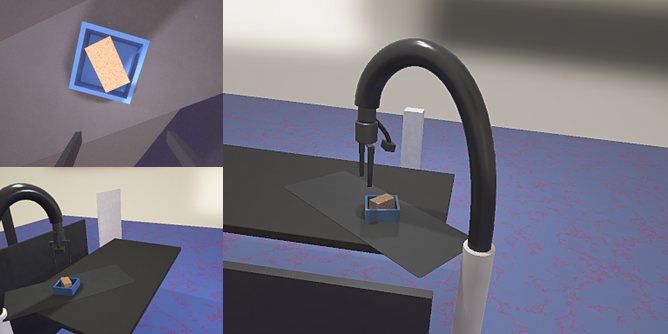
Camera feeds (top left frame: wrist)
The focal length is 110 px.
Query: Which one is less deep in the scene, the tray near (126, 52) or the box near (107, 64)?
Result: the box
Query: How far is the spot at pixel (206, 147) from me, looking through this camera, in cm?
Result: 45.1 cm
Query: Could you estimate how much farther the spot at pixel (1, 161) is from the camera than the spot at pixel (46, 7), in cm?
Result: 6.1 cm
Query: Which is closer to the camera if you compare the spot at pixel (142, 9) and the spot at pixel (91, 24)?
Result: the spot at pixel (91, 24)
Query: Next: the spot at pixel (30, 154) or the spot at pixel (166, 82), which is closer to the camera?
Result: the spot at pixel (166, 82)
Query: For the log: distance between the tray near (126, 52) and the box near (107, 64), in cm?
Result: 6.5 cm
